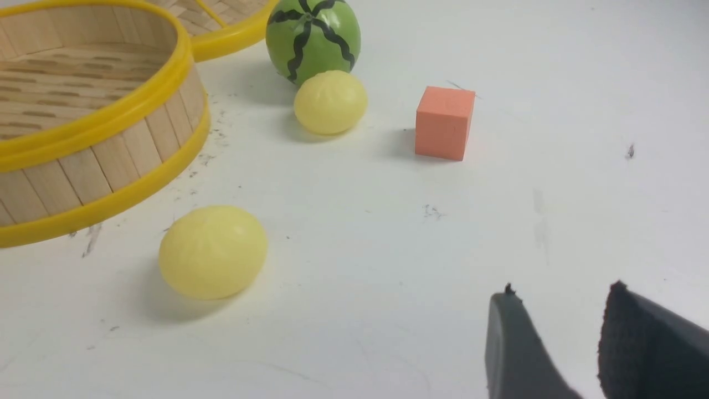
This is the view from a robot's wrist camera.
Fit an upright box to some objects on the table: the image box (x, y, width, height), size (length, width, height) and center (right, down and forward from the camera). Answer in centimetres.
1. yellow ball: [158, 206, 110, 94], [5.3, 3.6, 3.9], [-7.2, 3.2, 26.5] cm

